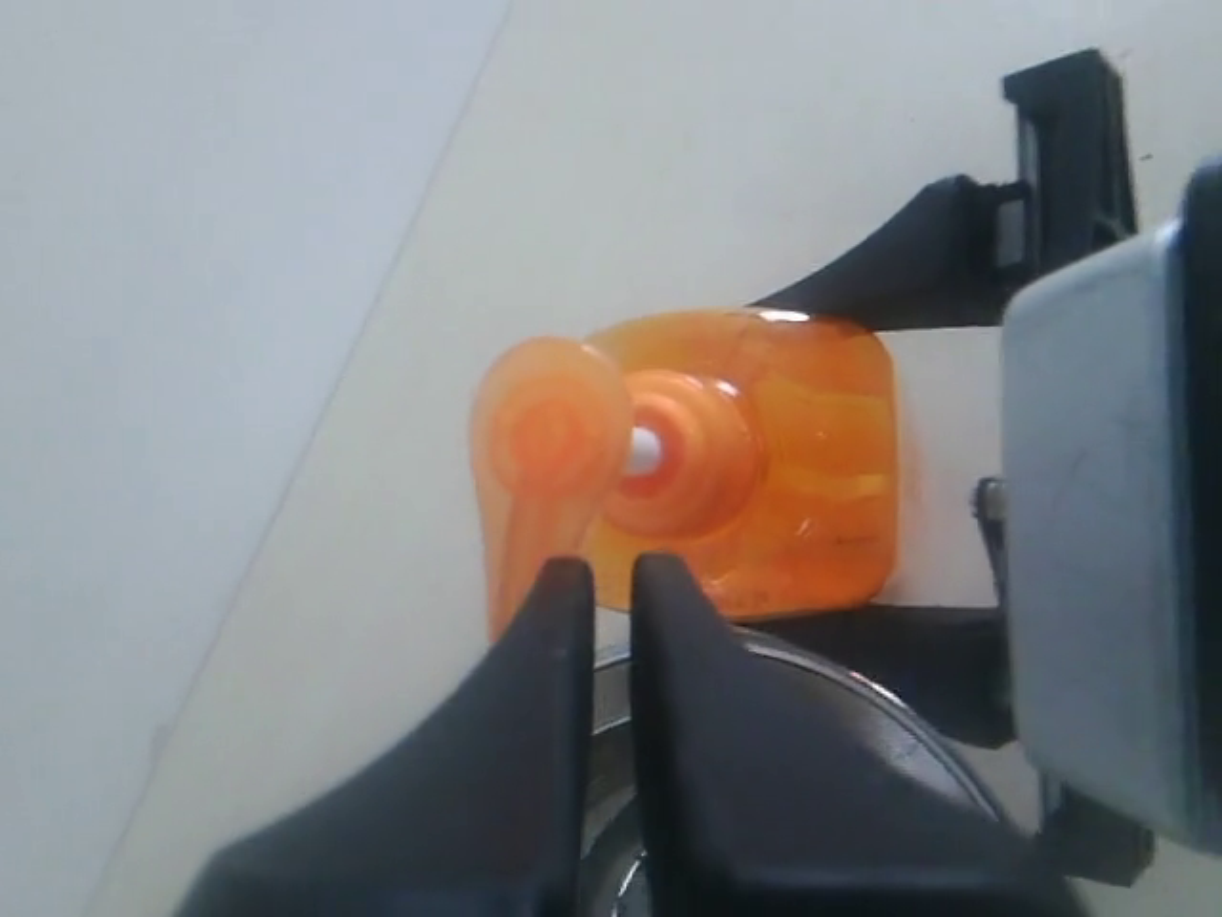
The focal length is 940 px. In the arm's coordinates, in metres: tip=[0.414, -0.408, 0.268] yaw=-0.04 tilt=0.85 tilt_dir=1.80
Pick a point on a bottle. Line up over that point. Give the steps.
Bottle: at (728, 440)
Where the gripper would land: (818, 807)
Gap right in the picture ≈ 0.007 m (as if seen from straight overhead; perspective puts the point's pixel left of the landing spot)
Gap up in the picture ≈ 0.055 m
Picture right, in the arm's axes = (cos(yaw), sin(yaw)) = (cos(-0.04), sin(-0.04)) = (0.999, -0.040)
Picture up, in the arm's axes = (-sin(yaw), cos(yaw)) = (0.040, 0.999)
Move = gap right * picture right + gap up * picture up = 0.007 * (0.999, -0.040) + 0.055 * (0.040, 0.999) = (0.009, 0.055) m
Goal = tip + move = (0.414, -0.408) + (0.009, 0.055) = (0.423, -0.353) m
Distance to move = sqrt(0.009^2 + 0.055^2) = 0.056 m
Already lined up (within 0.02 m)? 0.056 >= 0.02, so no
